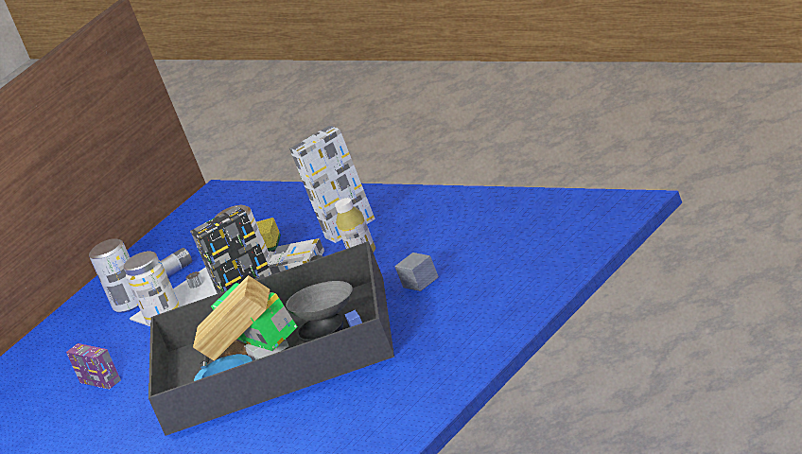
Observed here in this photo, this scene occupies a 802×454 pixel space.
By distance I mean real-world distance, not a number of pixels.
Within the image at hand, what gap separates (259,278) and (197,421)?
37.7cm

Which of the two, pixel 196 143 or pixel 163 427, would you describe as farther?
pixel 196 143

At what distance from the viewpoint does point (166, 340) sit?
486.1 cm

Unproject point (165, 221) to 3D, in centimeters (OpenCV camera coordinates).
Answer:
(-45.3, -1.0, 538.7)

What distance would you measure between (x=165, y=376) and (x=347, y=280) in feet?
1.17

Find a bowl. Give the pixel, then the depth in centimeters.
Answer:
[320,328], 472.7 centimeters

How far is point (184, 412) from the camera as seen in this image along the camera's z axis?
4.59 metres

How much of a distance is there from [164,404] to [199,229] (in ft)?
1.27

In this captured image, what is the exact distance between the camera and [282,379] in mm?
4576

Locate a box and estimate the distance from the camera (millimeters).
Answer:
[294,254], 4979 millimeters

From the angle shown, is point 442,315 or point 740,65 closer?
point 442,315

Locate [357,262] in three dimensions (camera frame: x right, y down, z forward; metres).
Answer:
(-0.074, 0.061, 4.824)

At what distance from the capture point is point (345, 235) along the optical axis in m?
4.93

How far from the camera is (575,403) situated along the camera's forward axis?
19.184 feet

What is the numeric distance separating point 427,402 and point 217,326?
43.7 centimetres

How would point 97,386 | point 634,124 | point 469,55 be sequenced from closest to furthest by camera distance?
1. point 97,386
2. point 634,124
3. point 469,55

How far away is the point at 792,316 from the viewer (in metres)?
5.86

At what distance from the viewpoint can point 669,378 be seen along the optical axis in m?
5.80

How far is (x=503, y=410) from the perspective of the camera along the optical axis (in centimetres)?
592.3
